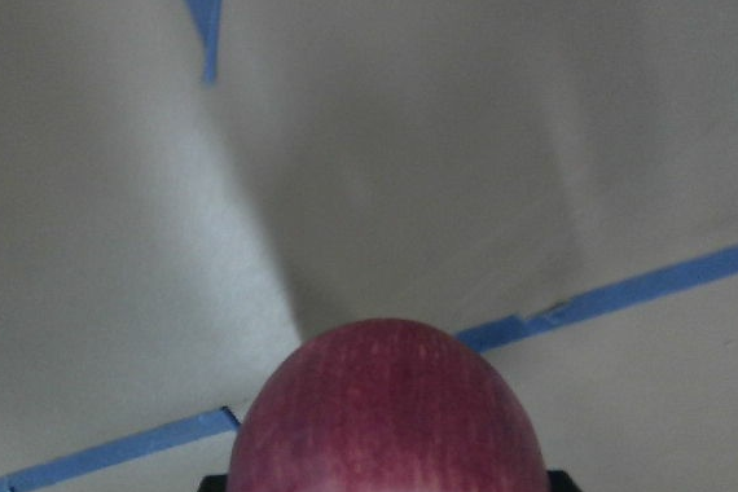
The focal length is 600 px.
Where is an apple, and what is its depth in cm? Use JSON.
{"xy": [389, 469], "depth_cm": 12.1}
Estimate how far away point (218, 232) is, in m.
0.174
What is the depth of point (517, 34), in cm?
14.9
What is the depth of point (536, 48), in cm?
15.1
